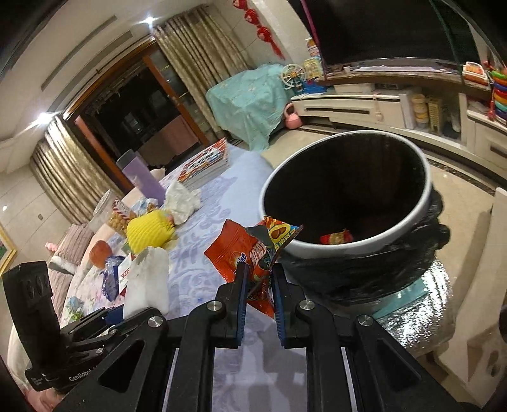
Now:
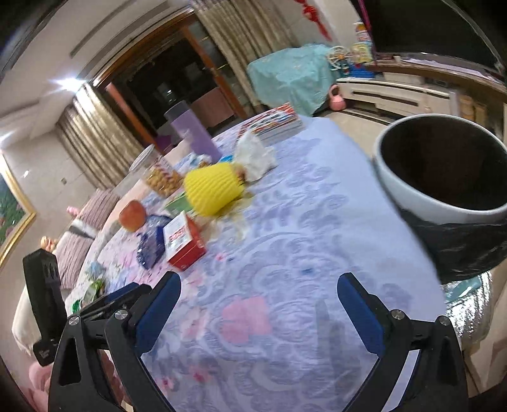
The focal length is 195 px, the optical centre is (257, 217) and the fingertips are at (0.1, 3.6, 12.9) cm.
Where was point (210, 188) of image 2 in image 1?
[143, 235]
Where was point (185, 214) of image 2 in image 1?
[131, 255]
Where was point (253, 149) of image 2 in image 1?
[178, 196]
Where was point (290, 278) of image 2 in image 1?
[190, 305]
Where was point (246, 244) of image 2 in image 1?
[169, 279]
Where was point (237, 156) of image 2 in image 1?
[167, 203]
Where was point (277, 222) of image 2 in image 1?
[189, 260]
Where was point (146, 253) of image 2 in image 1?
[108, 288]
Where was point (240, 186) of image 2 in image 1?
[171, 229]
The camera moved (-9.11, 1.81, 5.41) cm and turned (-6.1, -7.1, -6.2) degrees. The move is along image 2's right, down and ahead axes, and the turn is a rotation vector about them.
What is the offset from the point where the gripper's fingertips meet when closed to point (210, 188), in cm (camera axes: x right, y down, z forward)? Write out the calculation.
Match in image 1: (143, 235)
Lens distortion: too large to triangulate
Estimated depth ~ 25.5 cm
Right of the camera ~ -6.4 cm
Down from the camera ~ -3.9 cm
From the fingertips = (right, down, depth) - fingertips = (-6.4, -3.9, 25.5) - (0.1, 3.6, 12.9) = (-6.5, -7.5, 12.6) cm
If I closed now, would that point be between the fingertips? no
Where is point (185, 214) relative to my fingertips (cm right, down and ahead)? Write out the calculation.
Match in image 1: (131, 255)
Lens distortion: too large to triangulate
Estimated depth ~ 29.0 cm
Right of the camera ~ -11.3 cm
Down from the camera ~ -0.5 cm
From the fingertips = (right, down, depth) - fingertips = (-11.3, -0.5, 29.0) - (0.1, 3.6, 12.9) = (-11.4, -4.1, 16.1) cm
If I closed now, would that point be between the fingertips? no
